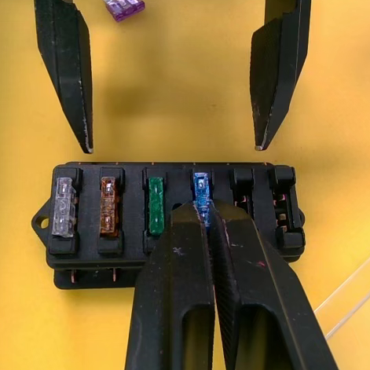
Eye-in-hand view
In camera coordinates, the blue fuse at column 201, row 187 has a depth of 4.2 in.
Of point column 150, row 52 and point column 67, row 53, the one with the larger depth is point column 150, row 52.
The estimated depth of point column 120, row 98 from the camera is 6.1 in.
